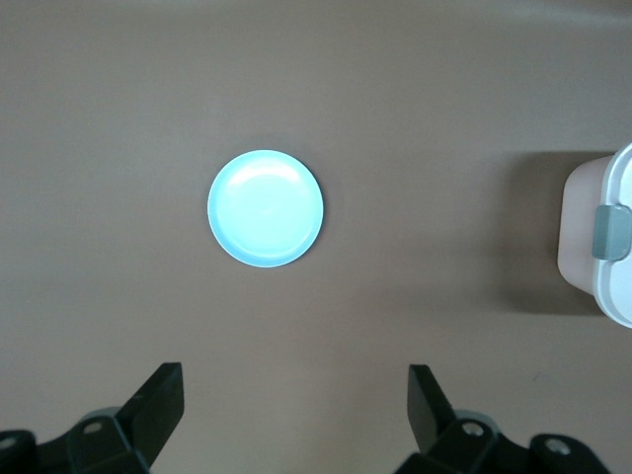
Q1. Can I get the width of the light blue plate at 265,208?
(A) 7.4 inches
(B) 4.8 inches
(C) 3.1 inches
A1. (A) 7.4 inches

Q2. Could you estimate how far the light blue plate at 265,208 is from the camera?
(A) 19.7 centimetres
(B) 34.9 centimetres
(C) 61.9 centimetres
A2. (C) 61.9 centimetres

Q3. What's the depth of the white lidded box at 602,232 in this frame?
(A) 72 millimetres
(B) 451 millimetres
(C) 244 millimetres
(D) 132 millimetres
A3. (B) 451 millimetres

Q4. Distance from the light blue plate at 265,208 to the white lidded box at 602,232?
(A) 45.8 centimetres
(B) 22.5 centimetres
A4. (A) 45.8 centimetres

